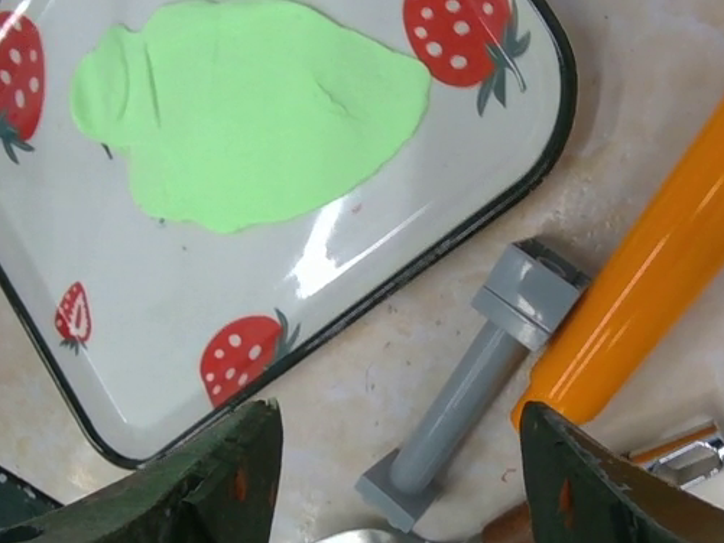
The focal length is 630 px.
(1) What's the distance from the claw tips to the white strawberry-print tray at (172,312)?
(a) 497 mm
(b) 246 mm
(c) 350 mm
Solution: (b)
